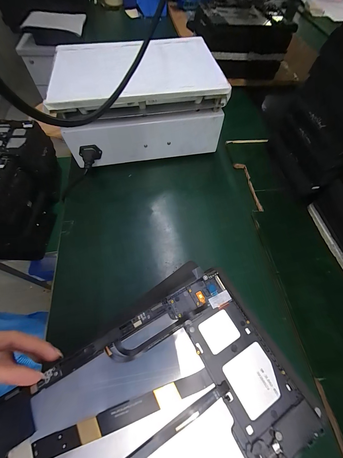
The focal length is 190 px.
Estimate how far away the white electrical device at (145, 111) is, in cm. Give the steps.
Opposite edges: (42, 103), (232, 91)
True size ~ 42.3 cm
Size in the image = sqrt((232 - 42)**2 + (103 - 91)**2) = 190 px
Distance = focal length * true size / size in the image = 190 * 42.3 / 190 = 42.3 cm
